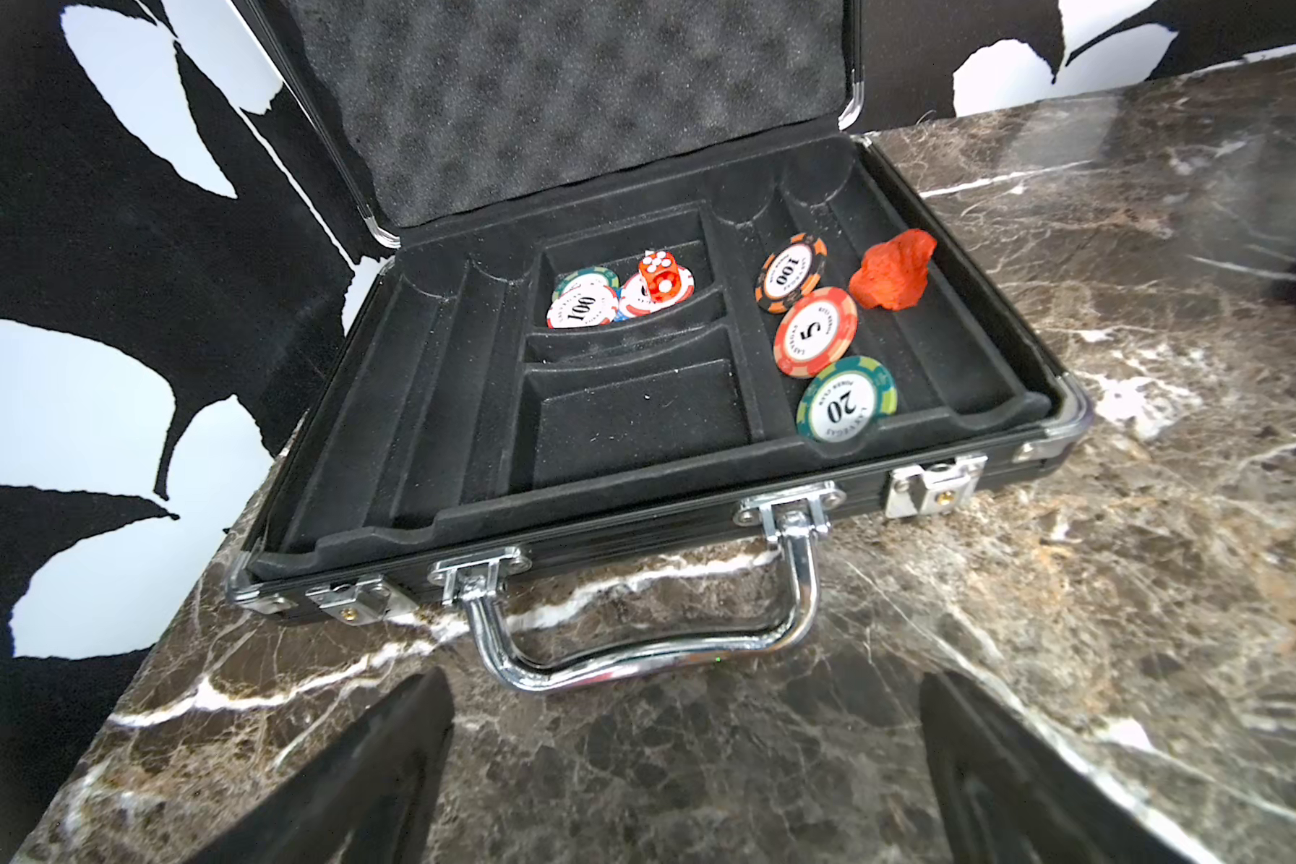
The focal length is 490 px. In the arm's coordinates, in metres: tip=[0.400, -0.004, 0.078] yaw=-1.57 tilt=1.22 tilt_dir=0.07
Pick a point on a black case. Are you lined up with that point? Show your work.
Black case: pixel (503, 450)
Spot straight below the gripper: (723, 757)
Offset right in the image ≈ -0.084 m
Offset up in the image ≈ 0.101 m
Image right, in the arm's axes = (cos(yaw), sin(yaw)) = (cos(-1.57), sin(-1.57)) = (0.001, -1.000)
Image up, in the arm's axes = (-sin(yaw), cos(yaw)) = (1.000, 0.001)
Move = offset right × image right + offset up × image up = -0.084 × (0.001, -1.000) + 0.101 × (1.000, 0.001) = (0.101, 0.084) m
New position = tip + move = (0.400, -0.004) + (0.101, 0.084) = (0.501, 0.080) m
Distance to move = √(0.101² + 0.084²) = 0.131 m
Lined up (within 0.02 m)? 0.131 ≥ 0.02, so no
